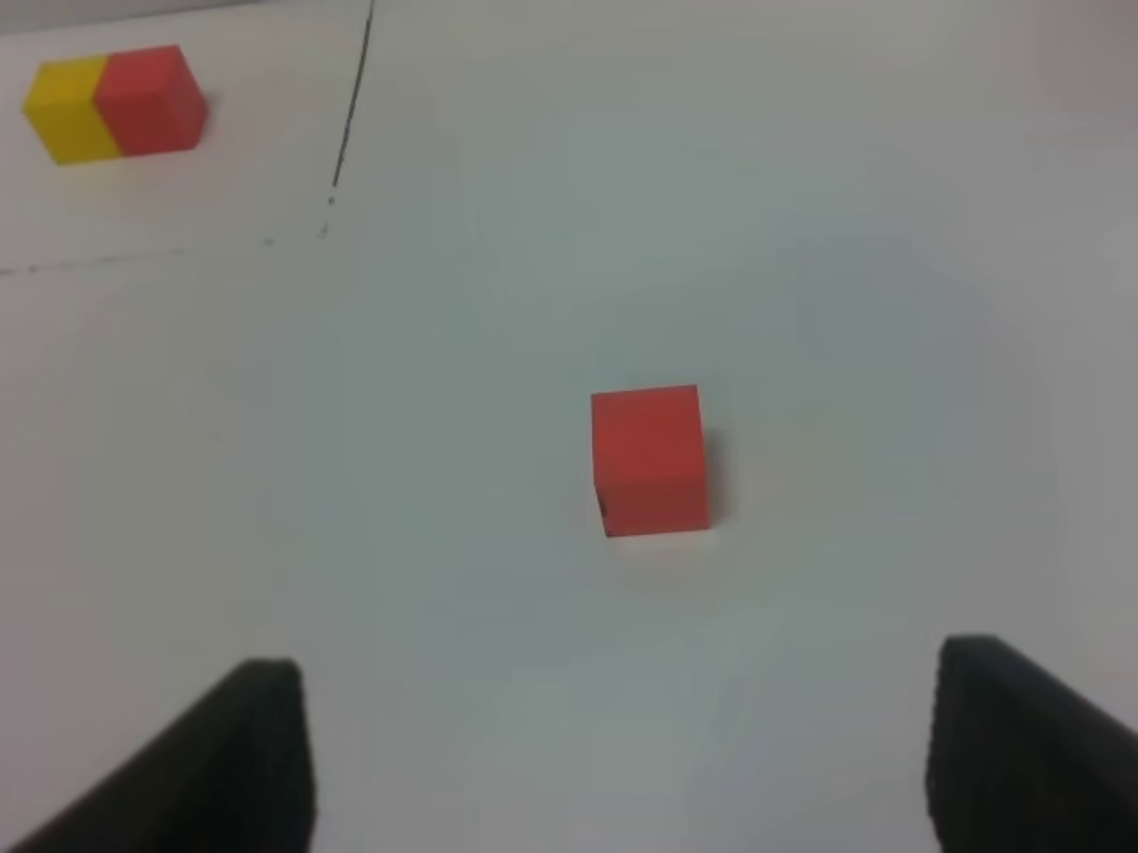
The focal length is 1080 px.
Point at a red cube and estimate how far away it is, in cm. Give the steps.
Pixel: (651, 461)
Opposite edges: (642, 389), (656, 534)
Span in pixels = √((656 − 642)² + (534 − 389)²) = 146 px
Real span ≈ 5.3 cm
Depth = focal length × real span ÷ span in pixels = 1080 × 5.3 ÷ 146 = 39.2 cm
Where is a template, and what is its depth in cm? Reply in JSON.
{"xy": [114, 103], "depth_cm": 53.5}
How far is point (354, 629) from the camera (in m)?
0.38
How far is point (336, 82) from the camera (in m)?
0.59
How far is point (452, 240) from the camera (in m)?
0.50
